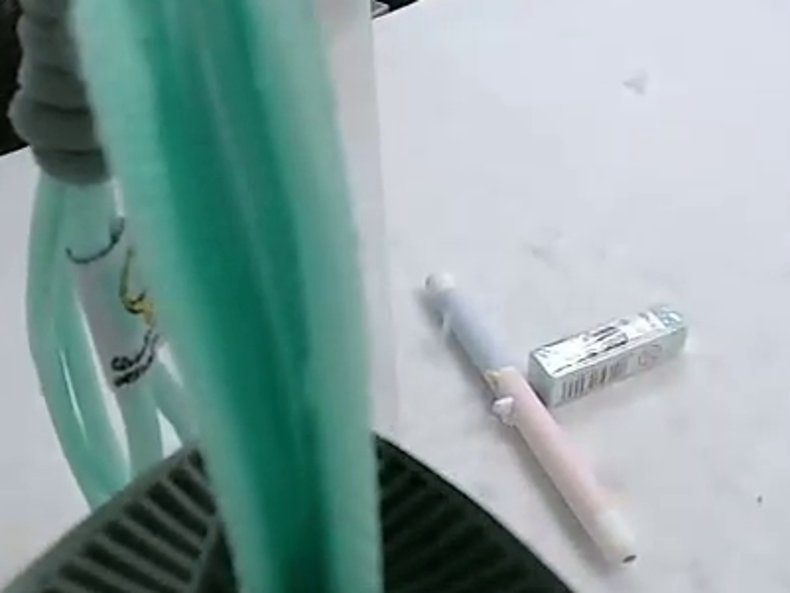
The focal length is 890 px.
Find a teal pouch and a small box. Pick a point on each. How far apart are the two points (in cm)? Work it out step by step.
Teal pouch: pixel (247, 259), depth ~ 8.8 cm
Small box: pixel (609, 355), depth ~ 32.2 cm
Gap across the image ~ 11.2 cm
Depth gap = 32.2 - 8.8 = 23.4 cm
Straight-line distance = sqrt(gap across the image**2 + depth gap**2) = sqrt(11.2**2 + 23.4**2) = 25.9 cm
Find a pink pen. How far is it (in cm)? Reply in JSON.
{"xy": [534, 426], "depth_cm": 30.7}
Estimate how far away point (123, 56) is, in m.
0.084
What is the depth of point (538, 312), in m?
0.361
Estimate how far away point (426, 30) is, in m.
0.565
